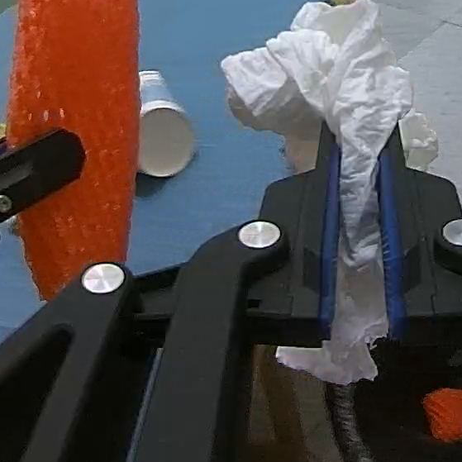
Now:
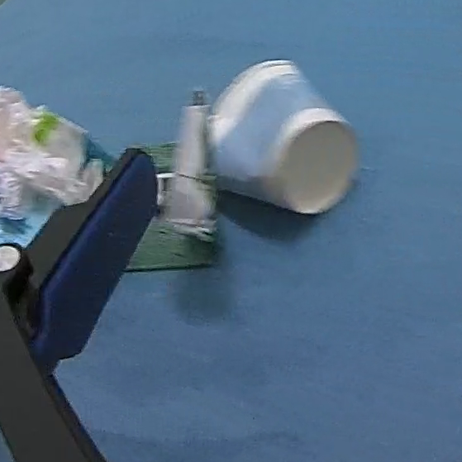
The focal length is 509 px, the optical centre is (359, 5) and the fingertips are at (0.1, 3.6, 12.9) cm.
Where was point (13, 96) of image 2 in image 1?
out of view
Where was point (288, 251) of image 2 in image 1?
[145, 203]
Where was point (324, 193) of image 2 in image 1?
[170, 162]
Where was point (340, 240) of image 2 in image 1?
[180, 196]
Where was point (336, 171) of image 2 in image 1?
[180, 146]
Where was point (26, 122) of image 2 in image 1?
out of view
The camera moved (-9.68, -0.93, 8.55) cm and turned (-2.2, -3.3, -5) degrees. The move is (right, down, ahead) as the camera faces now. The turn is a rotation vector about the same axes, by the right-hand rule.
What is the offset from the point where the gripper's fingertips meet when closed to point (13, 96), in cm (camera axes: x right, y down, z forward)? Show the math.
Same point in image 1: out of view, so can't triangulate
Estimated depth ≈ 26.5 cm
Right of the camera ≈ -21.9 cm
Down from the camera ≈ 5.8 cm
Offset = (right, down, depth) - fingertips = (-21.9, 5.8, 26.5) - (0.1, 3.6, 12.9) = (-22.0, 2.2, 13.6) cm
Would closing now pinch that exact spot? no
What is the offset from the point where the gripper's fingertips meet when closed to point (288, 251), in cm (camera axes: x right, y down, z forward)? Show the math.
Same point in image 1: (145, 203)
Lens distortion: too large to triangulate
Estimated depth ≈ 21.5 cm
Right of the camera ≈ -3.3 cm
Down from the camera ≈ 11.4 cm
Offset = (right, down, depth) - fingertips = (-3.3, 11.4, 21.5) - (0.1, 3.6, 12.9) = (-3.4, 7.8, 8.6) cm
Would closing now pinch that exact spot? no
